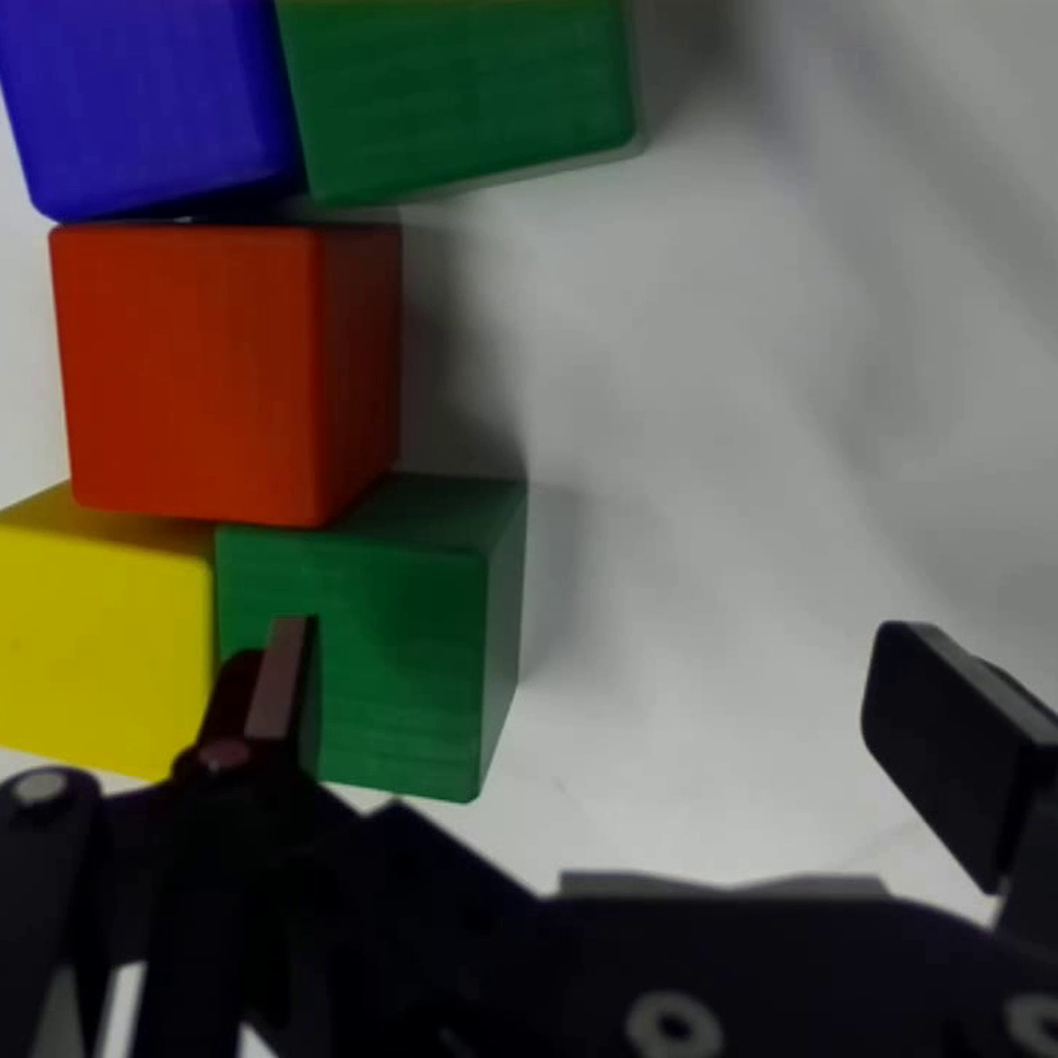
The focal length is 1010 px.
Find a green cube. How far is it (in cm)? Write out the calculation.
Position in the image: (450, 90)
Opposite edges: (295, 104), (630, 76)
Span in the image = √((630 - 295)² + (104 - 76)²) = 336 px
Actual span ≈ 5.0 cm
Distance = focal length × actual span / span in the image = 1010 × 5.0 / 336 = 15.0 cm
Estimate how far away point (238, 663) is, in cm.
14.1
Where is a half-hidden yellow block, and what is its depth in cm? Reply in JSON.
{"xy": [91, 575], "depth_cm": 19.0}
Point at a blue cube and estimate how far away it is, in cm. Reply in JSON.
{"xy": [144, 78], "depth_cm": 15.9}
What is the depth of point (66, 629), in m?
0.20
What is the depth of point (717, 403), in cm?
20.0
